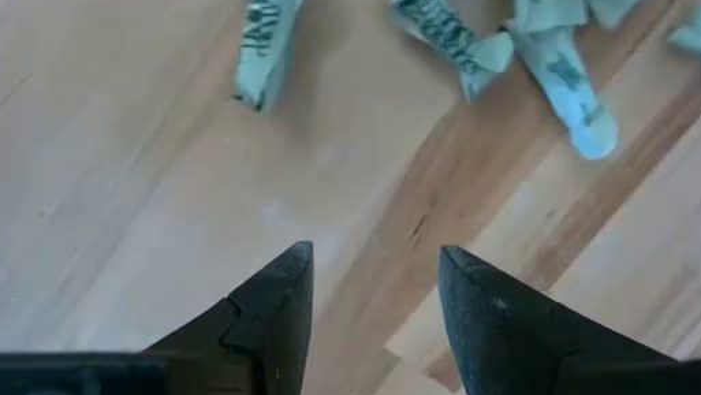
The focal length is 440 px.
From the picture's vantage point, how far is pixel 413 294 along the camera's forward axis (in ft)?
0.596

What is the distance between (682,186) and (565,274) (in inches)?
2.50

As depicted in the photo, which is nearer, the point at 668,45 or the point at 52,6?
the point at 52,6

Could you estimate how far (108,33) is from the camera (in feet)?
0.452

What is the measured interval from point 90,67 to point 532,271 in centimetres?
18.4

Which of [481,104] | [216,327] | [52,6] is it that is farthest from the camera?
[481,104]

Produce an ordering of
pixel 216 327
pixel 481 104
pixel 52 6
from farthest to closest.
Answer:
pixel 481 104 → pixel 52 6 → pixel 216 327

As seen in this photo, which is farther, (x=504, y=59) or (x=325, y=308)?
(x=325, y=308)

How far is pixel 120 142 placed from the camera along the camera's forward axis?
0.147 m

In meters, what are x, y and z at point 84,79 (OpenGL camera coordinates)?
(-0.086, 0.038, -0.140)

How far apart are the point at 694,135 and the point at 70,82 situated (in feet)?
0.788

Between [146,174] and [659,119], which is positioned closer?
[146,174]

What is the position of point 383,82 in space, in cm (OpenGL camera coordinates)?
(1.2, 4.1, -15.8)

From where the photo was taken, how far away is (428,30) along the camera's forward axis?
5.54 inches

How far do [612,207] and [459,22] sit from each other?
10.9 centimetres

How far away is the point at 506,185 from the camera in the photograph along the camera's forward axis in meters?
0.177

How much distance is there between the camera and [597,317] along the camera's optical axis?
0.664 feet

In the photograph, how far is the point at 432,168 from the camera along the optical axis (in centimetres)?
16.9

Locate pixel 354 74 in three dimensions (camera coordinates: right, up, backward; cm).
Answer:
(0.1, 4.3, -15.5)

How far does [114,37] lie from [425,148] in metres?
0.112

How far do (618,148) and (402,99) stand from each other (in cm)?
9.5

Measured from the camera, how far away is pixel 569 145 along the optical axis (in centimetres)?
17.8

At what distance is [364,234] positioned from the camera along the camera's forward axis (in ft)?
0.562
